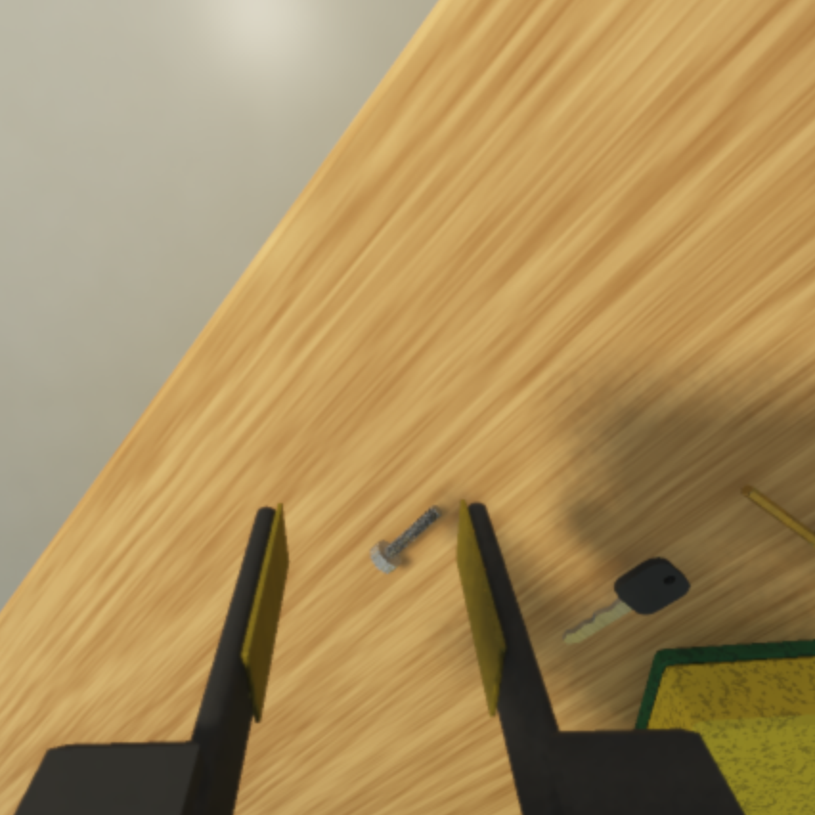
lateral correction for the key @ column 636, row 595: Right.
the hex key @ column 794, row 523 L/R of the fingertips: Right.
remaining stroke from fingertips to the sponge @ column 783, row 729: 33 millimeters.
